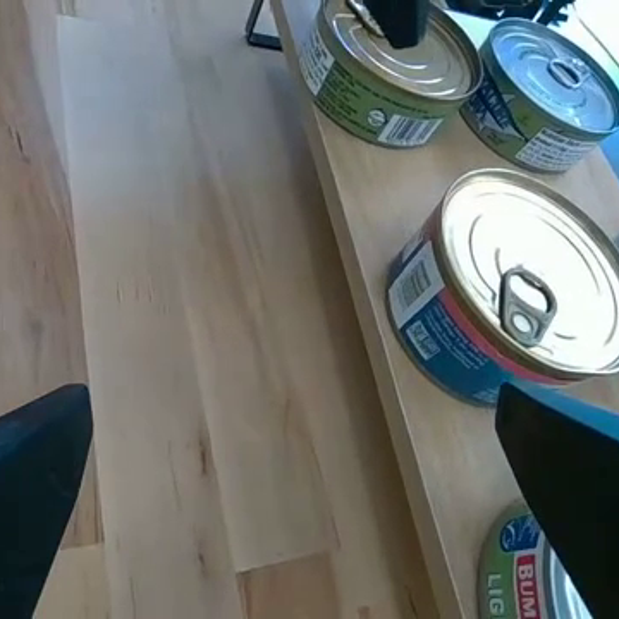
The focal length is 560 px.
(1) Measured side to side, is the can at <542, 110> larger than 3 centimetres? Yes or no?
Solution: Yes
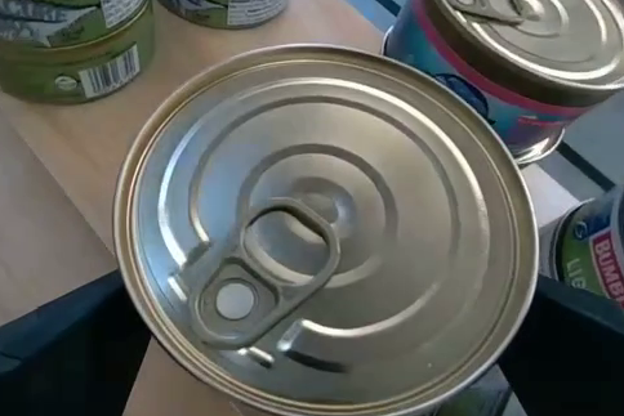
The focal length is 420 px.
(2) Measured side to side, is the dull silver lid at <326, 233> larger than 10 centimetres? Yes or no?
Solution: No
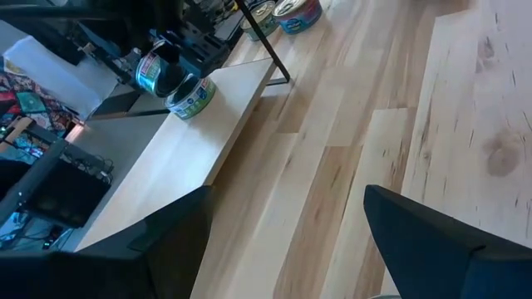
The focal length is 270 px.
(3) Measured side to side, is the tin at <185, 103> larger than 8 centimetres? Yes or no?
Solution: No
